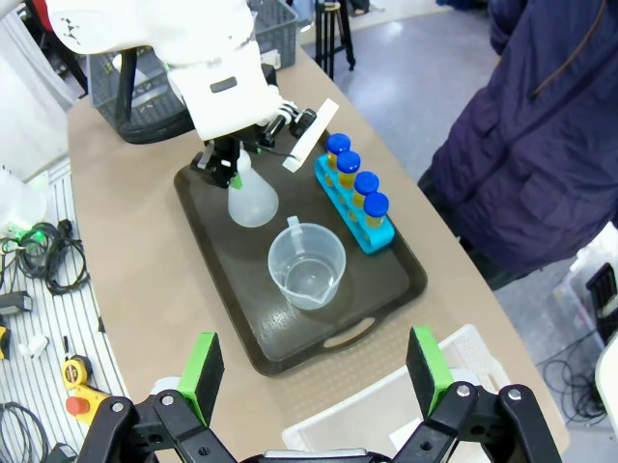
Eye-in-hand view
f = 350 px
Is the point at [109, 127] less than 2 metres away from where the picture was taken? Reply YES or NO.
YES

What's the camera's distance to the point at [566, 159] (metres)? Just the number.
0.400

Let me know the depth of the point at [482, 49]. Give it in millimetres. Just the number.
2066

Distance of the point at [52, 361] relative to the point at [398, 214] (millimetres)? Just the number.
806

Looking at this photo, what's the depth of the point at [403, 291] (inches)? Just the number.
20.6

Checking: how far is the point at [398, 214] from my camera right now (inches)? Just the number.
22.6

